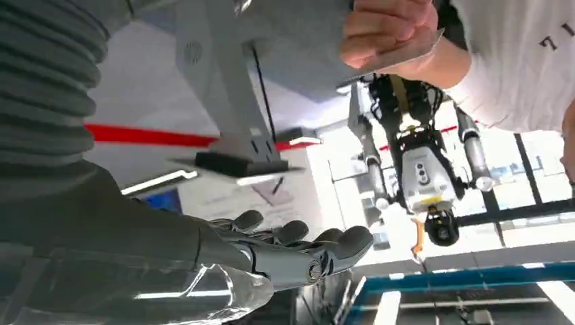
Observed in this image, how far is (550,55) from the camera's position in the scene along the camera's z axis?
26.10 inches

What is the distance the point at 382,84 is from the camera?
1.919 meters

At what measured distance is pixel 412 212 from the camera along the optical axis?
177.0 cm

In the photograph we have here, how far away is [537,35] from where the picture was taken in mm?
664

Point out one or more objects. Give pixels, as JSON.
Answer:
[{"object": "card", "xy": [414, 49]}]

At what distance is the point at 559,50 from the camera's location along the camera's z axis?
65.0cm
